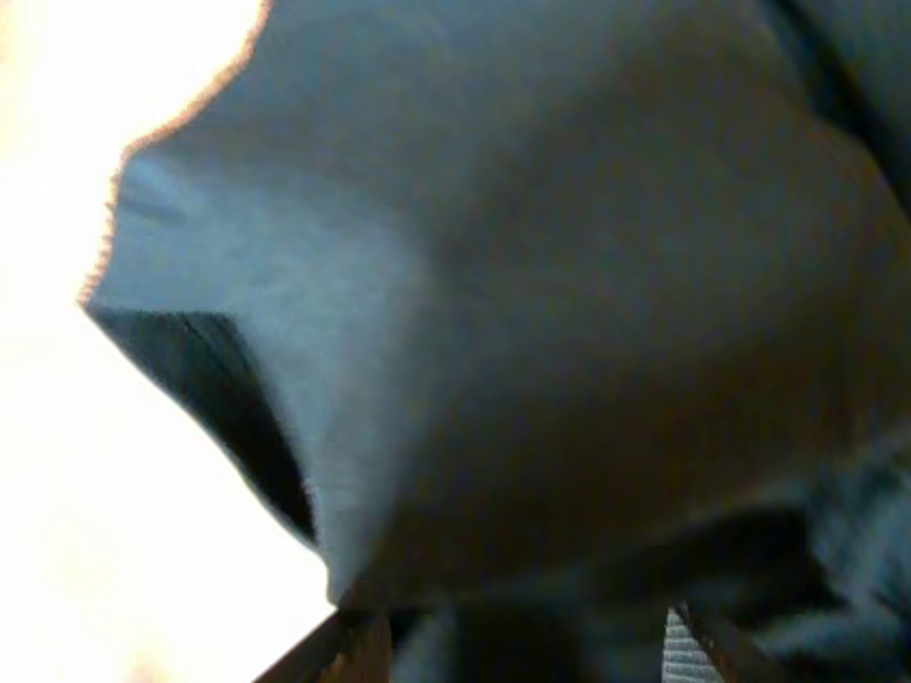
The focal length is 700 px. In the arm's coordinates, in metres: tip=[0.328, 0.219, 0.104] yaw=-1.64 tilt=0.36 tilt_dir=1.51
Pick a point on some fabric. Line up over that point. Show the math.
Fabric: pixel (527, 284)
Spot straight below the gripper: (658, 370)
Offset right in the image ~ -0.034 m
Offset up in the image ~ 0.020 m
Image right, in the arm's axes = (cos(yaw), sin(yaw)) = (cos(-1.64), sin(-1.64)) = (-0.069, -0.998)
Image up, in the arm's axes = (-sin(yaw), cos(yaw)) = (0.998, -0.069)
Move = offset right * image right + offset up * image up = -0.034 * (-0.069, -0.998) + 0.020 * (0.998, -0.069) = (0.022, 0.033) m
Target = tip + move = (0.328, 0.219) + (0.022, 0.033) = (0.350, 0.252) m
Distance to move = sqrt(0.022**2 + 0.033**2) = 0.040 m
Already lined up (within 0.02 m)? 0.040 >= 0.02, so no
